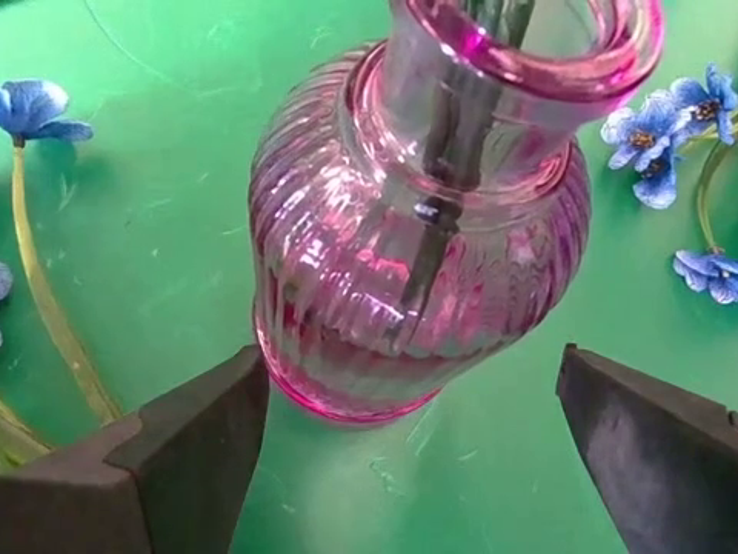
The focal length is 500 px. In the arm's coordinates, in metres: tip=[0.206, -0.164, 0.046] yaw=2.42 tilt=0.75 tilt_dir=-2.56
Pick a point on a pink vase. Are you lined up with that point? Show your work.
Pink vase: pixel (418, 245)
Where the gripper would land if it went straight down: (419, 368)
Error right in the image ≈ -0.013 m
Error up in the image ≈ 0.010 m
Image right, in the arm's axes = (cos(yaw), sin(yaw)) = (cos(2.42), sin(2.42)) = (-0.751, 0.661)
Image up, in the arm's axes = (-sin(yaw), cos(yaw)) = (-0.661, -0.751)
Move = error right × image right + error up × image up = -0.013 × (-0.751, 0.661) + 0.010 × (-0.661, -0.751) = (0.003, -0.016) m
New position = tip + move = (0.206, -0.164) + (0.003, -0.016) = (0.209, -0.180) m
Length of the move = √(0.003² + (-0.016)²) = 0.016 m
Lined up (within 0.02 m)? 0.016 < 0.02, so yes
